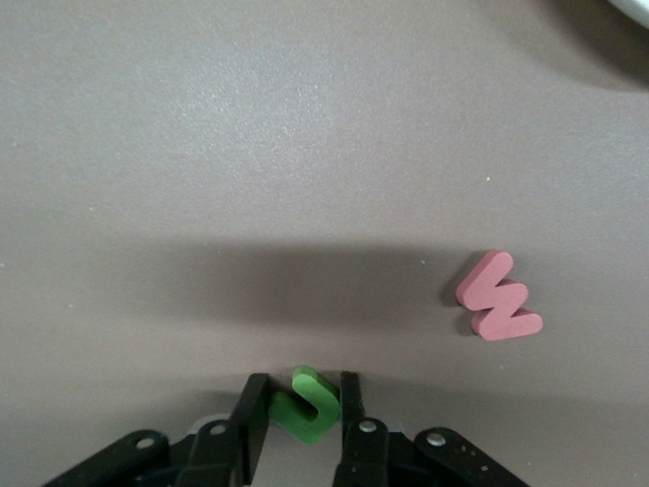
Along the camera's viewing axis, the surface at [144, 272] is 0.147 m out.
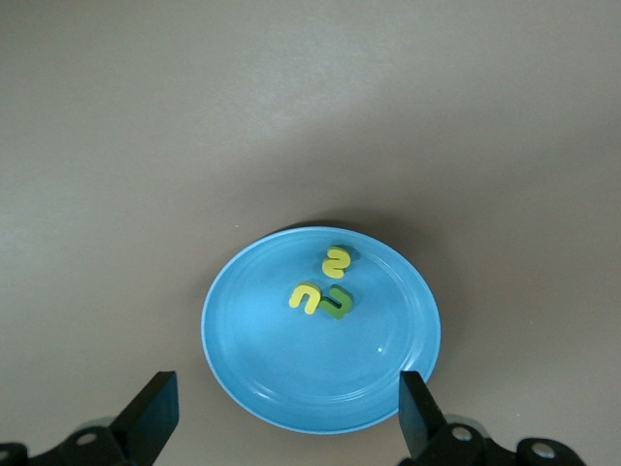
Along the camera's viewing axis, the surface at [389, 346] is 0.326 m out.
